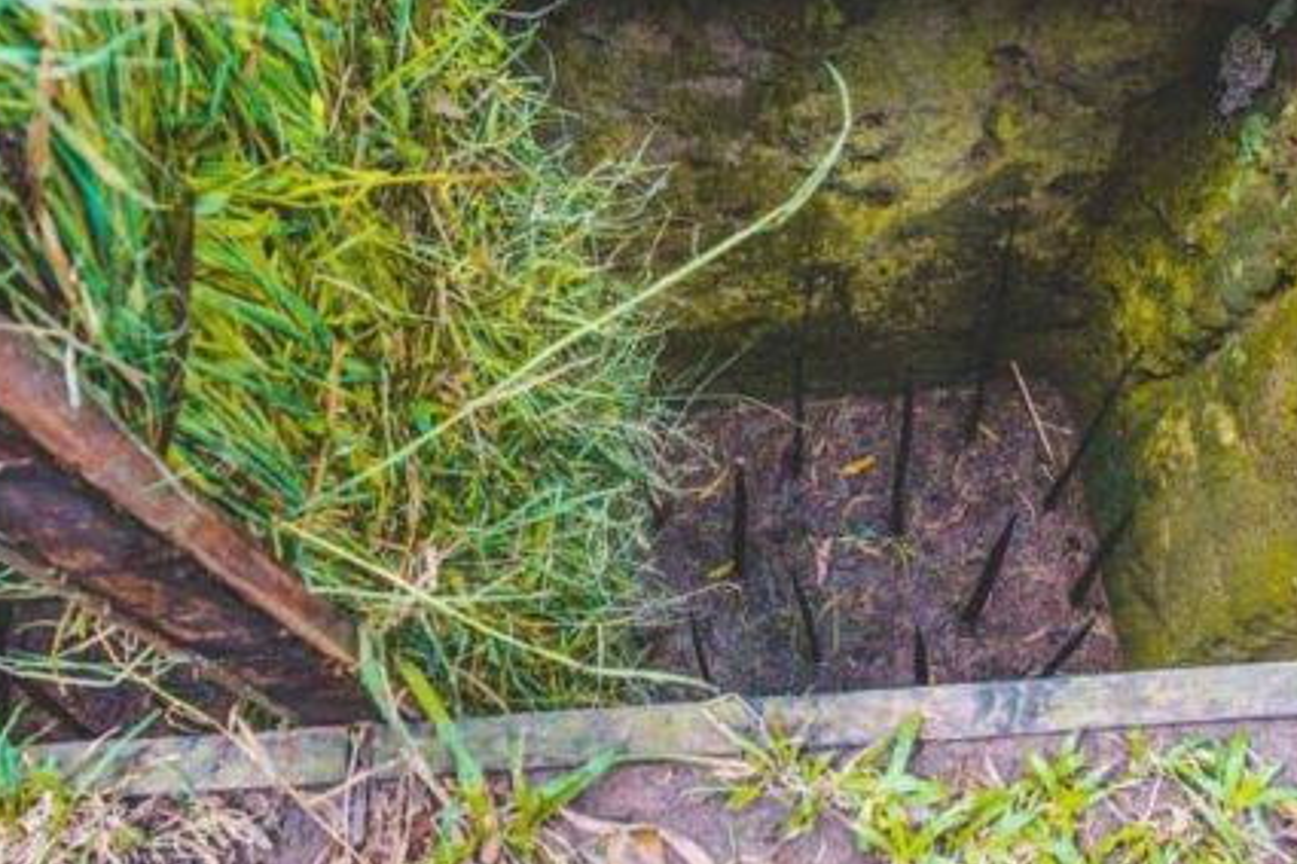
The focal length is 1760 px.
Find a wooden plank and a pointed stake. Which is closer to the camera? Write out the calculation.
Wooden plank: at (700, 725), depth ~ 133.7 cm
Pointed stake: at (990, 334), depth ~ 224.1 cm
Compare the depths: 133.7 < 224.1
Closer: wooden plank
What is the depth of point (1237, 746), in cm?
133.0
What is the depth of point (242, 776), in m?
1.307
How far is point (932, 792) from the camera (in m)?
1.314
